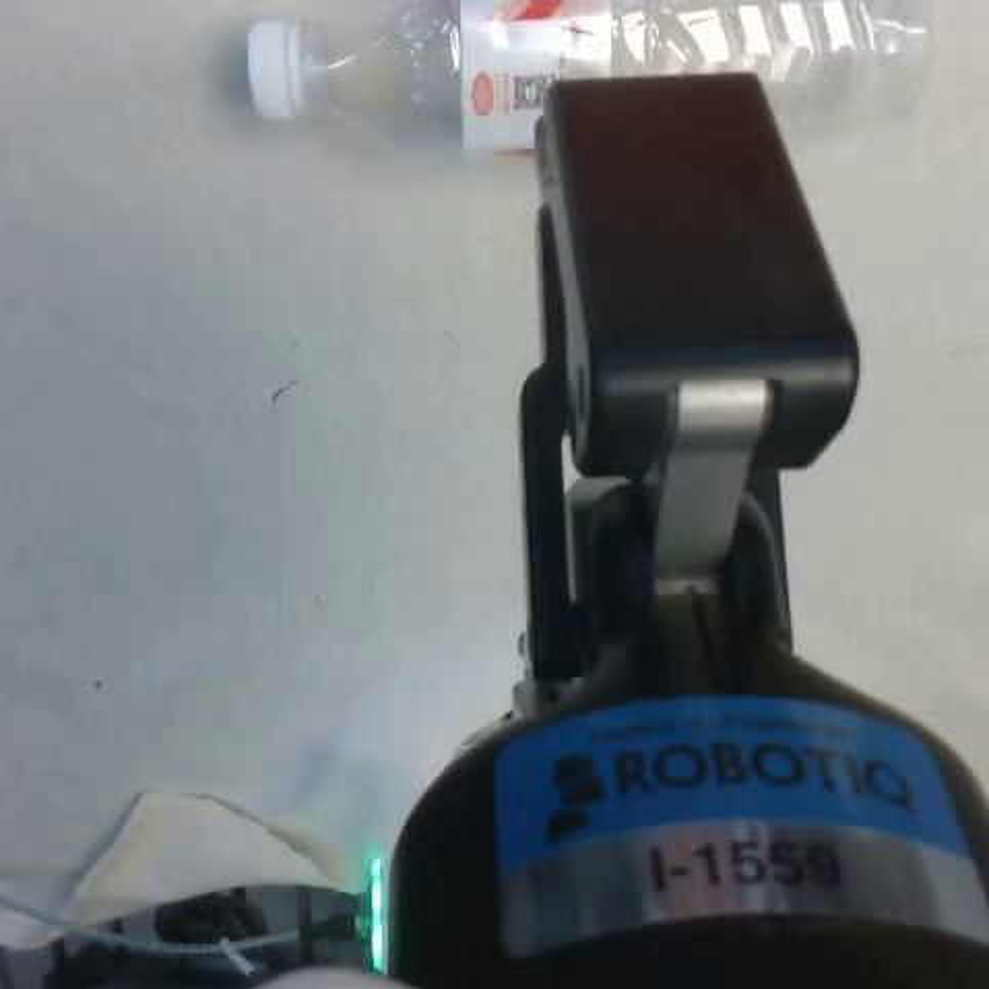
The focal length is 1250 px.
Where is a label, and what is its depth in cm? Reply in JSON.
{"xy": [521, 46], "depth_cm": 40.5}
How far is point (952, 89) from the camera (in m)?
0.478
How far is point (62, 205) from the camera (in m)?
0.500
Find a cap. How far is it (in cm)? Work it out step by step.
Position in the image: (273, 40)
Opposite edges: (248, 71), (300, 69)
Span in the image = √((300 − 248)² + (71 − 69)²) = 52 px
Real span ≈ 1.8 cm
Depth = focal length × real span / span in the image = 1250 × 1.8 / 52 = 43.3 cm
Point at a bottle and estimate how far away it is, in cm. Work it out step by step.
Position in the image: (461, 71)
Opposite edges: (250, 75), (923, 75)
Span in the image = 923 − 250 = 673 px
Real span ≈ 22.2 cm
Depth = focal length × real span / span in the image = 1250 × 22.2 / 673 = 41.2 cm
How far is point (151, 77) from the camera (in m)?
0.470
